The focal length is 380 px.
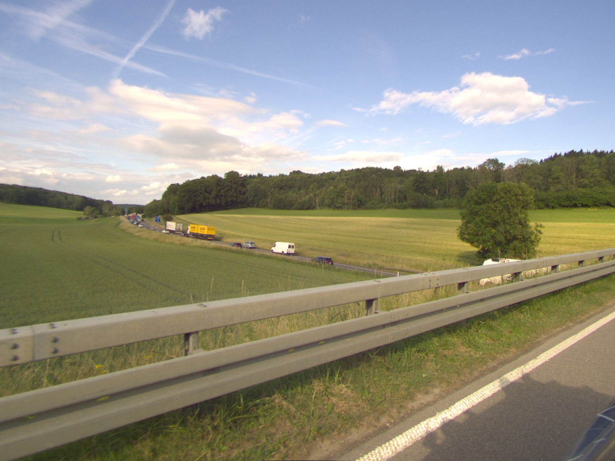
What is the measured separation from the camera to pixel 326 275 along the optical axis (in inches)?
1838

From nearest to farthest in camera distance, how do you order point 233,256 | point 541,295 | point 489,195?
point 541,295 → point 489,195 → point 233,256

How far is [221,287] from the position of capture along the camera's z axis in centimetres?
3799

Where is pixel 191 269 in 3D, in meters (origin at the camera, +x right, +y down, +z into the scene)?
(-14.88, 4.87, 48.97)

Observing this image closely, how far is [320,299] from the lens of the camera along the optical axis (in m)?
32.4

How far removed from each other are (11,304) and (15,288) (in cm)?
655

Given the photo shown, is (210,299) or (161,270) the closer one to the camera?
(210,299)

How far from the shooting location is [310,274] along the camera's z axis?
4702 centimetres

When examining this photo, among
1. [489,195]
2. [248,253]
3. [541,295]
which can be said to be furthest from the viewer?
[248,253]

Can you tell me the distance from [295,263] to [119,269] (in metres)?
24.8

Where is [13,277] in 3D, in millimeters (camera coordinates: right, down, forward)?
(-30092, 4592, 38806)

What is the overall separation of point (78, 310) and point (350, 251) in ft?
183

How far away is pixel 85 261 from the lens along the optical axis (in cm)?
5247

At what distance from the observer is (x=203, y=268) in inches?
1968

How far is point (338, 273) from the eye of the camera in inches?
1912

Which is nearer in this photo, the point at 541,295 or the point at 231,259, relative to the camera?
the point at 541,295

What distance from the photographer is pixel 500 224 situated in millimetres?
58186

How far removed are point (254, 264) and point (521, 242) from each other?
37.9m

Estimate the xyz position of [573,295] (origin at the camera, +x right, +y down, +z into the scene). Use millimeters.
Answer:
(5578, 1318, 8085)

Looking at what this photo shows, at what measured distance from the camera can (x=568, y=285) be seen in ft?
24.2

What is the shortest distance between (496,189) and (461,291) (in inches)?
2084

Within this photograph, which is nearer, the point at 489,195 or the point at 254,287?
the point at 254,287

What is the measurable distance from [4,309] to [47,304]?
2.52 m
